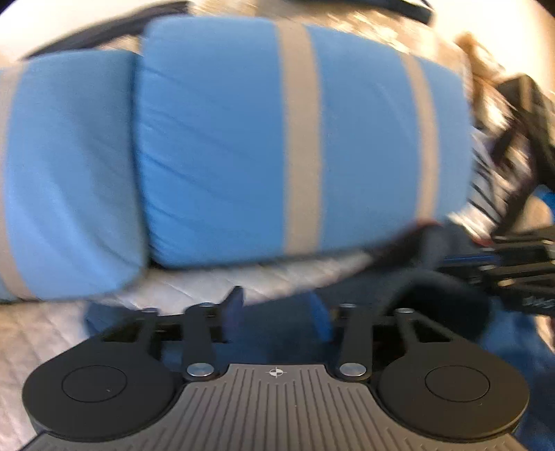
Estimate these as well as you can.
Operator: Guess how far the spot at pixel (219, 288) is from the lens. Report lengths in centimeters.
Robot: 29.8
Operator: Could you estimate how far the spot at pixel (305, 124) is from the camera, in centimeters?
Robot: 27.9
Operator: What is the direct line distance between the spot at pixel (284, 48) and the spot at pixel (365, 117), in centimeters?
Robot: 13.7
Operator: the camera and the spot at pixel (409, 194) less than 55 centimeters apart?
Robot: Yes.
Operator: Order the spot at pixel (219, 99) and the spot at pixel (365, 117) by distance to the camera: which is closest?
Robot: spot at pixel (219, 99)
Operator: The spot at pixel (377, 200) is how far from the spot at pixel (219, 99), in centimeters?
Robot: 23.9
